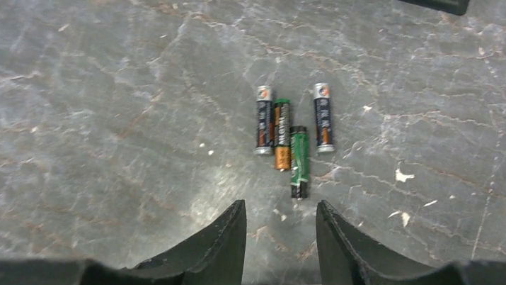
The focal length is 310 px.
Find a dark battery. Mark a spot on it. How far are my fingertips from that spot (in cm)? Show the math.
Where the fingertips would meet: at (281, 205), depth ≈ 15.0 cm
Dark battery: at (299, 135), depth ≈ 18.2 cm
Ahead = object depth - fingertip depth = 18.2 - 15.0 = 3.2 cm
Right of the fingertips ≈ 1.1 cm
Down from the fingertips ≈ -3.8 cm
Total distance = √(ahead² + right² + down²) = √(3.2² + 1.1² + (-3.8)²) = 5.1 cm
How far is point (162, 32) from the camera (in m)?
0.20
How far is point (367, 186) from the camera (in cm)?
18.4
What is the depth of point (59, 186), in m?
0.20
